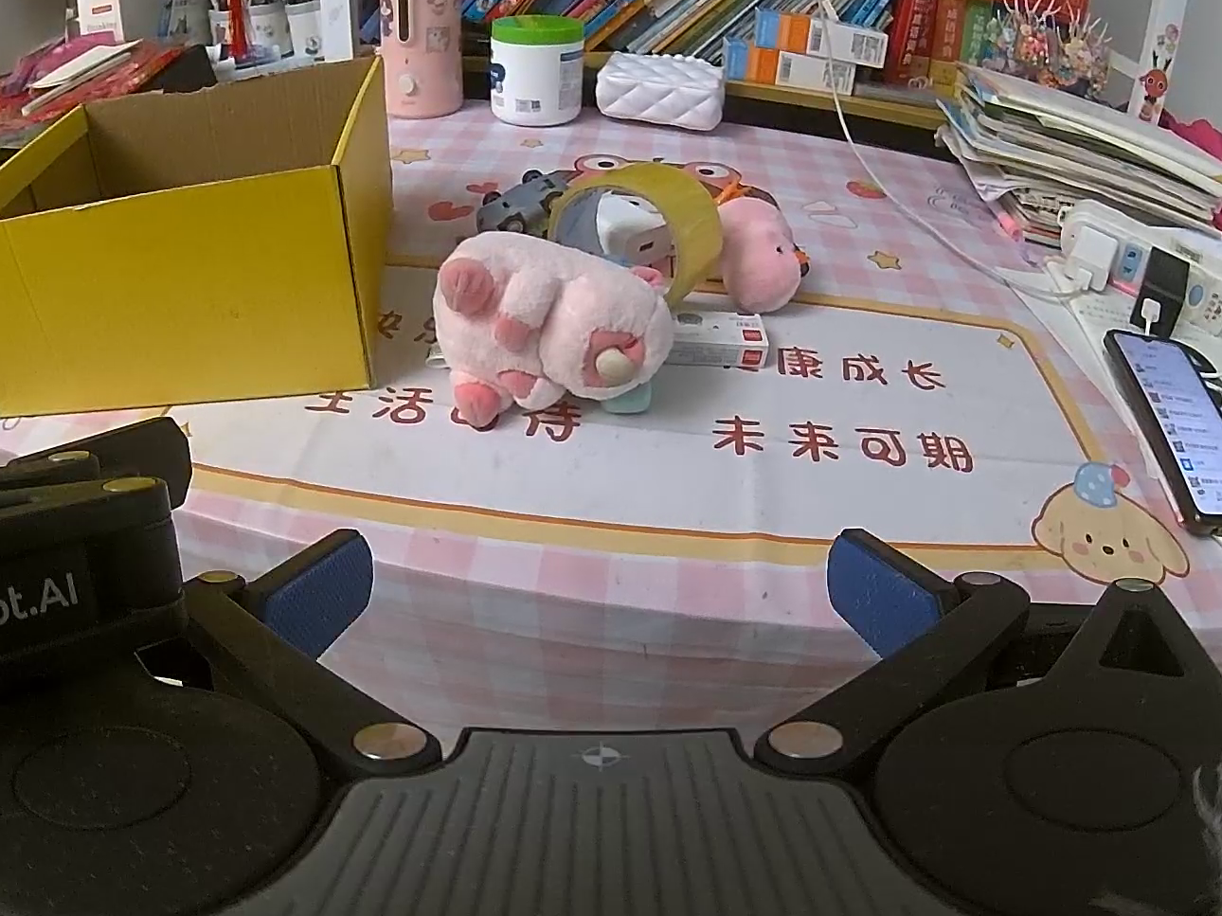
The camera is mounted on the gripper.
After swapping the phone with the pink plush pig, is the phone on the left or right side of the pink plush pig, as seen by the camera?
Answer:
left
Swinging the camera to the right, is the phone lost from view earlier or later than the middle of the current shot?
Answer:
later
